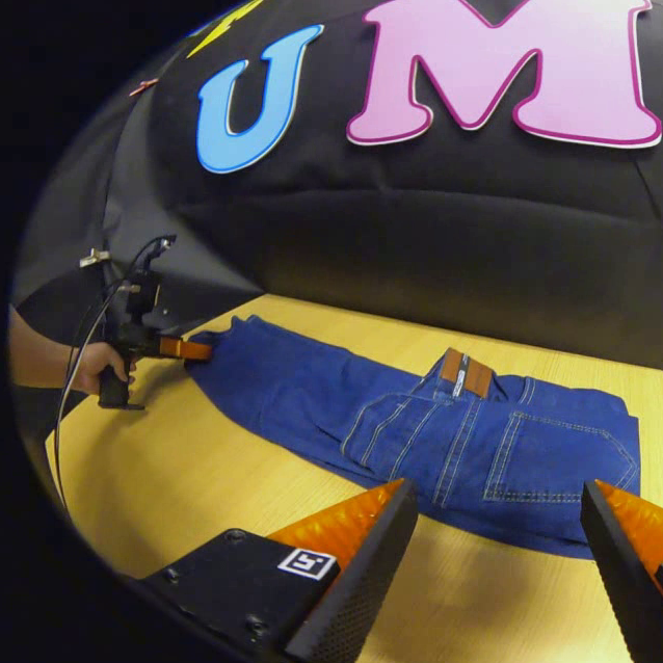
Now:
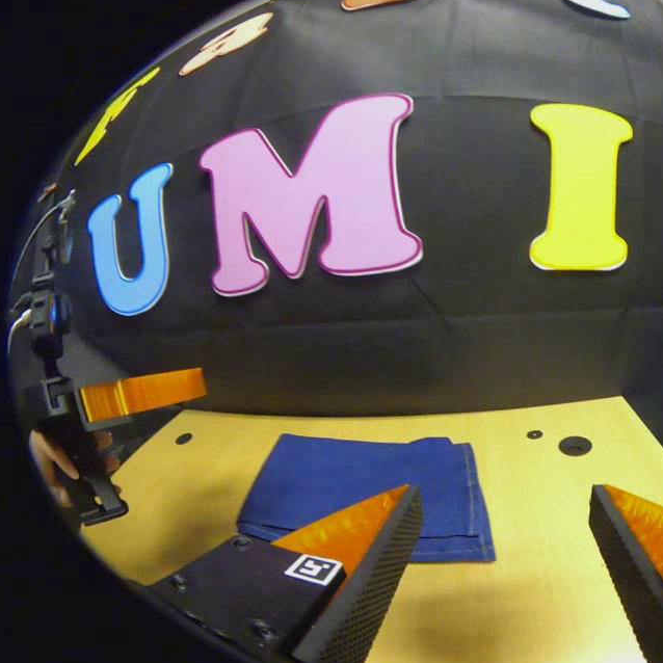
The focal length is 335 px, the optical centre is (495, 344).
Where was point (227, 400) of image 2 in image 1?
[321, 287]
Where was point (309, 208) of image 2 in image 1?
[512, 59]
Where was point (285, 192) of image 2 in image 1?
[480, 41]
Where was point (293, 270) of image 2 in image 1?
[471, 121]
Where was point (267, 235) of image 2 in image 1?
[444, 79]
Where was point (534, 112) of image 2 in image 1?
out of view
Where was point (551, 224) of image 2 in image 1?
out of view
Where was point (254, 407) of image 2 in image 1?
[353, 301]
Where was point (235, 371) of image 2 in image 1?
[343, 251]
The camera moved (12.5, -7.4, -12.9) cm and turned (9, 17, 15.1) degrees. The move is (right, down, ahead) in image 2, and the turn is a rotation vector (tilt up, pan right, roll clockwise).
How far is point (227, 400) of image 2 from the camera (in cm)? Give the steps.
Same point in image 1: (321, 287)
Lens distortion: too large to triangulate
Depth ≈ 53.8 cm
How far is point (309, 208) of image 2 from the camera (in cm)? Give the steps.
Same point in image 1: (512, 59)
Lens distortion: too large to triangulate
Depth ≈ 38.7 cm
